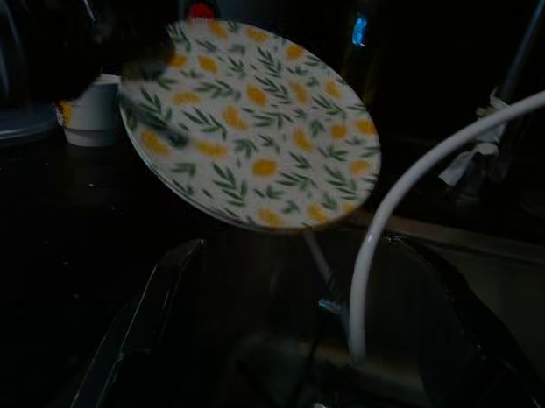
Input: What's the distance to the spot at pixel (377,379) from the camera position? A rough figure will do. Say it as you would aloud.
Output: Forty-three centimetres.
Input: Depth of the spot at pixel (189,253) from the viewer? A rough figure will do. Say it as you would aloud.
Output: Nine centimetres.
Input: The spot at pixel (166,276) vs the spot at pixel (78,202): is the first one nearer the camera? (yes/no)
Output: Yes.
Input: From this vantage point, how far off is the spot at pixel (206,173)? A rough figure will do. Say it as you would aloud.
Output: Twenty-two centimetres.
